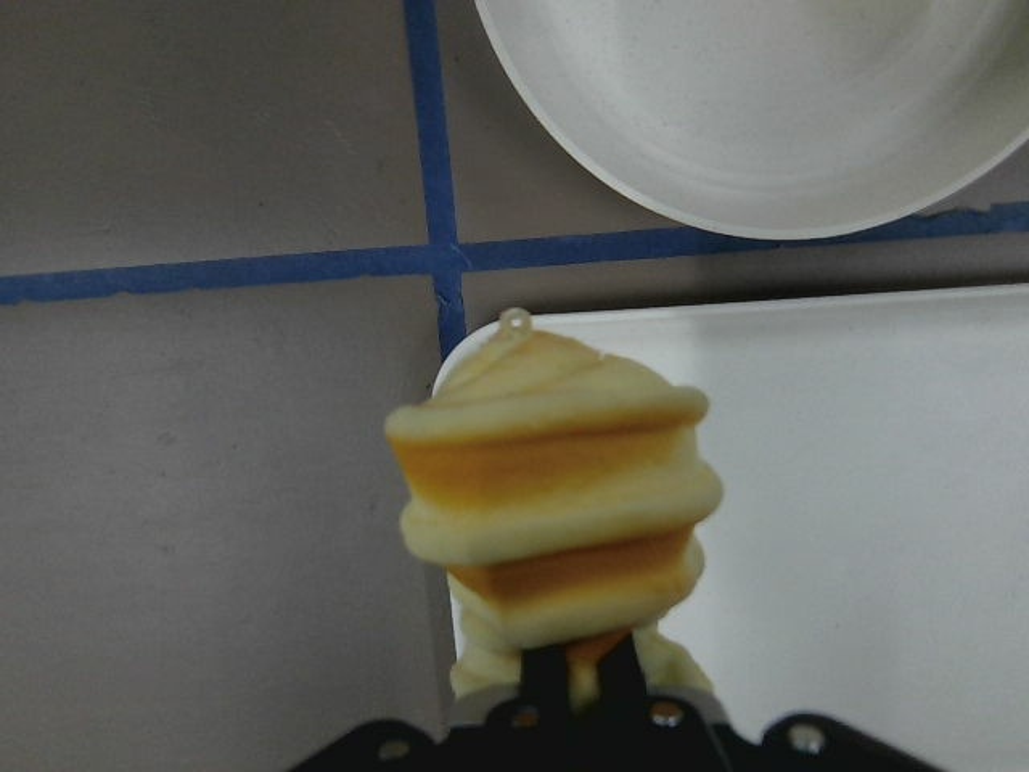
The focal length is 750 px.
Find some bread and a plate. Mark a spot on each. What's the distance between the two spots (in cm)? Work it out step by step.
Bread: pixel (563, 486), depth ≈ 13.3 cm
Plate: pixel (762, 119), depth ≈ 24.3 cm
Difference in the image plane ≈ 12.6 cm
Depth difference = 24.3 − 13.3 = 11.0 cm
Total distance = √(difference in the image plane² + depth difference²) = √(12.6² + 11.0²) = 16.7 cm
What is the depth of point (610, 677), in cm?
12.9
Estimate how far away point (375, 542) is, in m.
0.291
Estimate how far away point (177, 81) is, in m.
0.246
